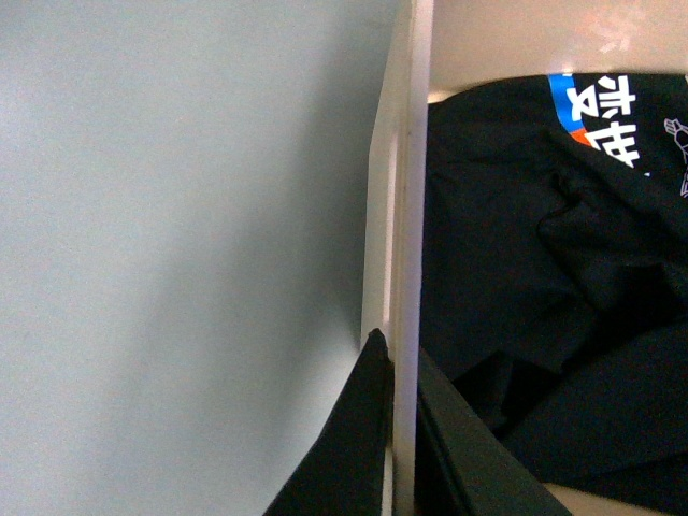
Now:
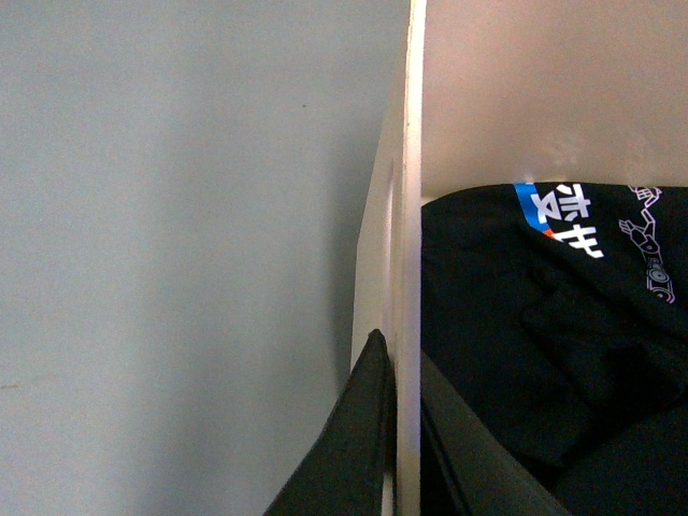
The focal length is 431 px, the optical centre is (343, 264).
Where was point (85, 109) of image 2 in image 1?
out of view
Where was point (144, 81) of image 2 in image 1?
out of view
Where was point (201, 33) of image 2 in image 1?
out of view
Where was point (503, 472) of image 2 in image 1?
on the gripper
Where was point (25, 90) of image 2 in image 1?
out of view
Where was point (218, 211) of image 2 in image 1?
out of view
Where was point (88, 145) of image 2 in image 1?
out of view
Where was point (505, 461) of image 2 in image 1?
on the gripper
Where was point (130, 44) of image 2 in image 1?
out of view
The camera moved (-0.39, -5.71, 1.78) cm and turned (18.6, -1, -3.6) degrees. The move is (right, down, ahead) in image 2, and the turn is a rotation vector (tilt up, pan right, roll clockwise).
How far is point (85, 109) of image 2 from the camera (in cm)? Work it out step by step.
Same point in image 1: out of view, so can't triangulate
Depth by eye ~ 41.2 cm
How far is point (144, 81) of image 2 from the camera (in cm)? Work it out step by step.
Same point in image 1: out of view, so can't triangulate
Depth by eye ~ 42.5 cm
